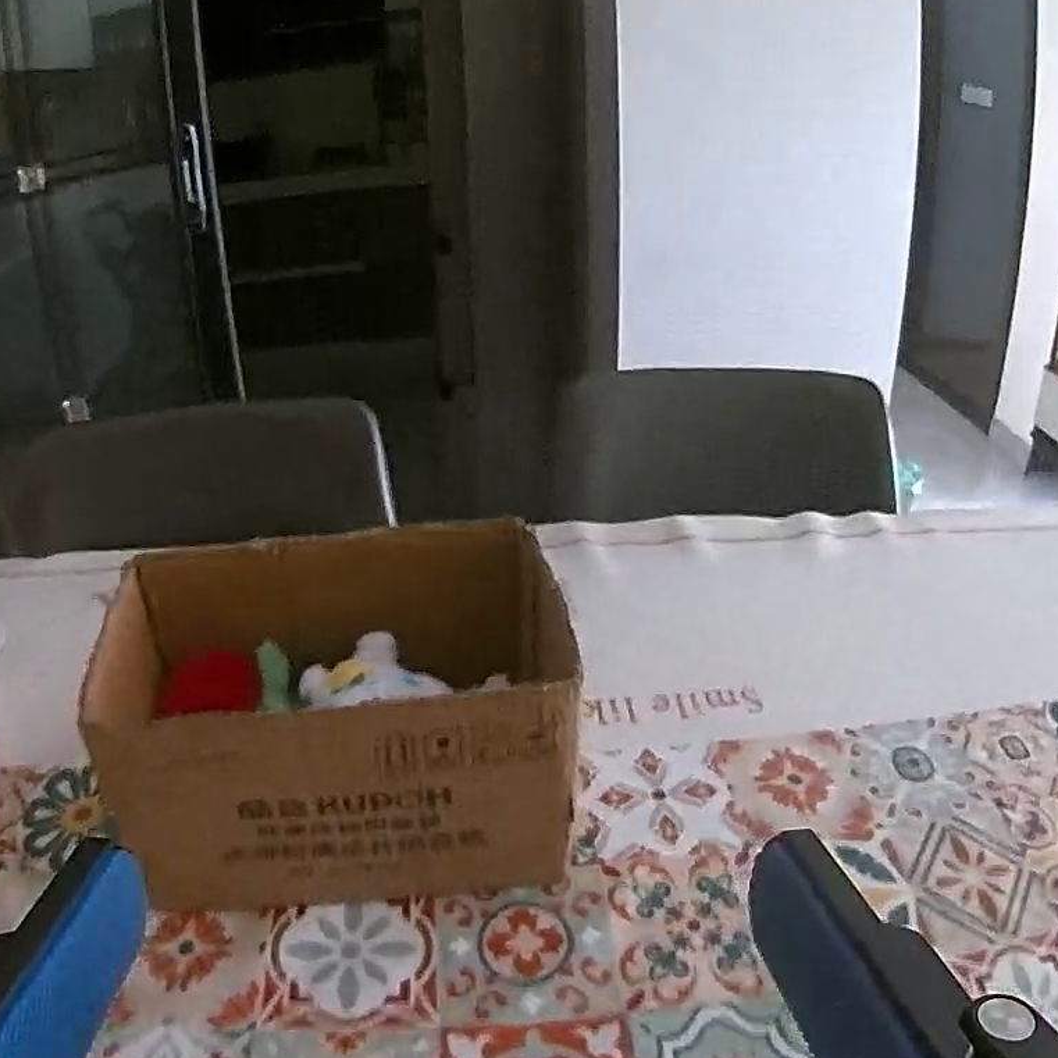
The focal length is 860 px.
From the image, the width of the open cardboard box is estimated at 230 mm.
